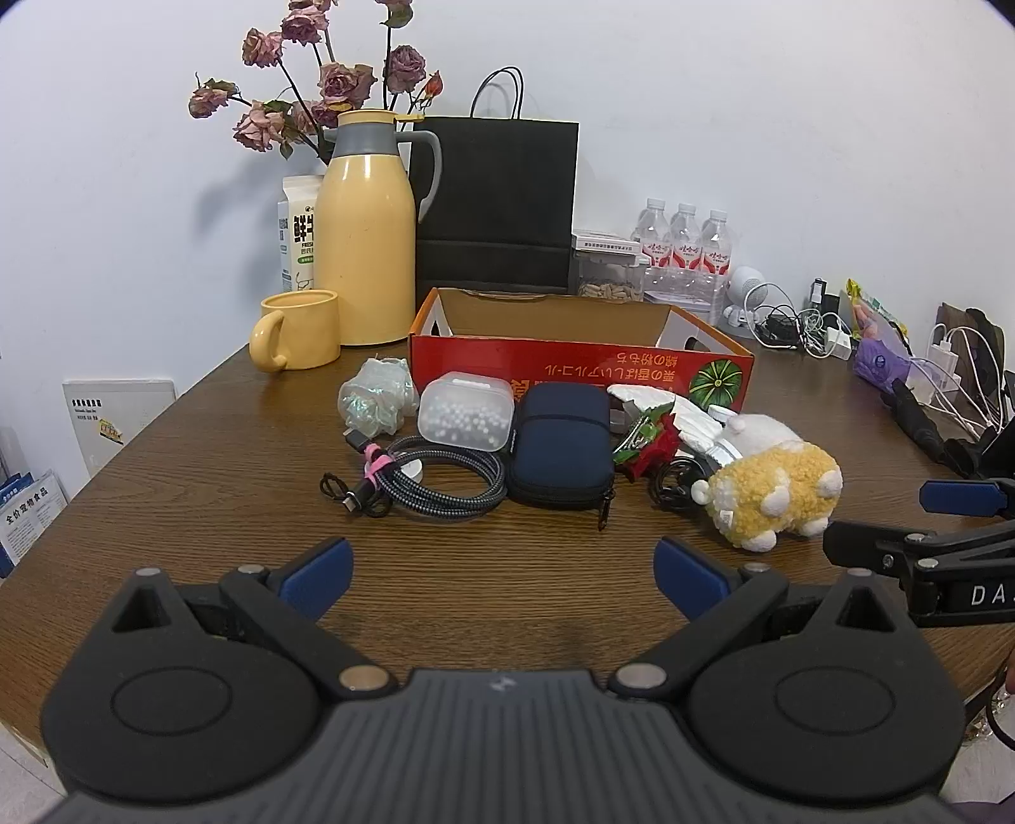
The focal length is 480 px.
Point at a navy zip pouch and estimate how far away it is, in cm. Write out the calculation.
Position in the image: (561, 449)
Edges: (512, 440), (611, 459)
Apparent size = sqrt((611 - 512)**2 + (459 - 440)**2) = 101 px
True size ~ 6.9 cm
Depth = focal length * true size / apparent size = 480 * 6.9 / 101 = 32.8 cm
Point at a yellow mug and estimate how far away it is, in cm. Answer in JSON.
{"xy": [297, 340], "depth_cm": 49.1}
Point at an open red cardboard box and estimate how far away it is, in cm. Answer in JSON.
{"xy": [570, 373], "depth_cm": 41.3}
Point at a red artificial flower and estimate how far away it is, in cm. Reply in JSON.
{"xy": [649, 453], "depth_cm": 32.6}
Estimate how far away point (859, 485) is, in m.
0.340
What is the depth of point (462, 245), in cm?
68.3
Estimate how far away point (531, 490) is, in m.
0.295
